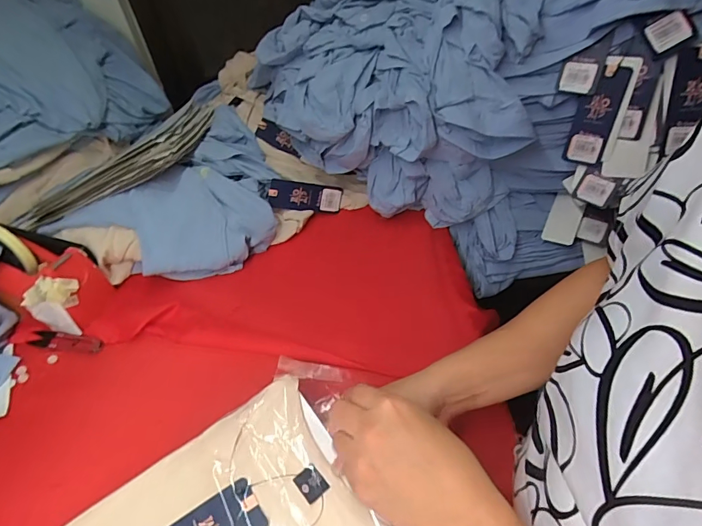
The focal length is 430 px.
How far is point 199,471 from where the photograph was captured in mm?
364

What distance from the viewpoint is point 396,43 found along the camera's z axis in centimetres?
54.6

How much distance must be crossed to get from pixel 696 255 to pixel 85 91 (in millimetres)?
889

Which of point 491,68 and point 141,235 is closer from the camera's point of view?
point 491,68

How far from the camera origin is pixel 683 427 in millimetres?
208

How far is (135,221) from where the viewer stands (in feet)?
1.903

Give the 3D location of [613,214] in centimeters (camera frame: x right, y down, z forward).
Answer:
(37.9, -7.0, 64.2)

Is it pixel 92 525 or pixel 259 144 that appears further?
pixel 259 144

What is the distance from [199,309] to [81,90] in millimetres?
504

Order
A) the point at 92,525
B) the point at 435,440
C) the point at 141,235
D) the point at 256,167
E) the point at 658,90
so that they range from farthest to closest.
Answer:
1. the point at 256,167
2. the point at 141,235
3. the point at 658,90
4. the point at 92,525
5. the point at 435,440

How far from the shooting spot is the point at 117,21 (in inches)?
34.32

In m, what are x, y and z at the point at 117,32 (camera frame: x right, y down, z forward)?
(-0.481, -0.475, 0.872)

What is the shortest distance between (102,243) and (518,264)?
2.028 ft

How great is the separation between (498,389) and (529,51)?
39.1 centimetres

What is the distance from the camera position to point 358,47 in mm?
566

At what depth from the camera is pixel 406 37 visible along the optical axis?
543 mm

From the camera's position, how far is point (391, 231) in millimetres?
671

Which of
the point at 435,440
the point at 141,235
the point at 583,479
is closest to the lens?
the point at 583,479

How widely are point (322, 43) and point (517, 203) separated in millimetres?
371

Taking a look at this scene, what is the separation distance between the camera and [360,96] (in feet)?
1.854

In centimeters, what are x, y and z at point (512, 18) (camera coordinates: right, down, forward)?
(18.3, -27.8, 49.9)

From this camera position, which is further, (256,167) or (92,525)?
(256,167)

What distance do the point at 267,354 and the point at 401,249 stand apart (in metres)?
0.260
